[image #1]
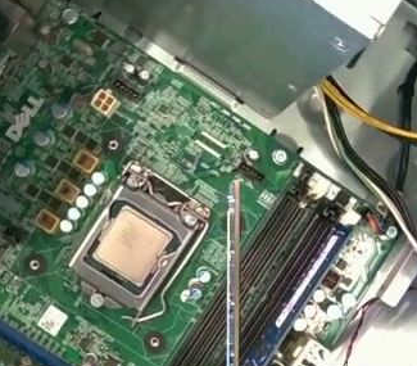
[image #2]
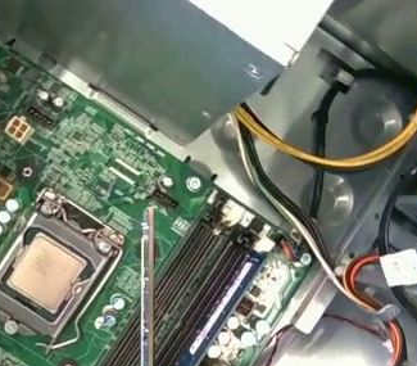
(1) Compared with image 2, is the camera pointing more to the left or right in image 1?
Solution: Left
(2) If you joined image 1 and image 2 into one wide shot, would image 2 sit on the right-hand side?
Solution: Yes
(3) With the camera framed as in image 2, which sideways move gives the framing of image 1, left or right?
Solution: Left
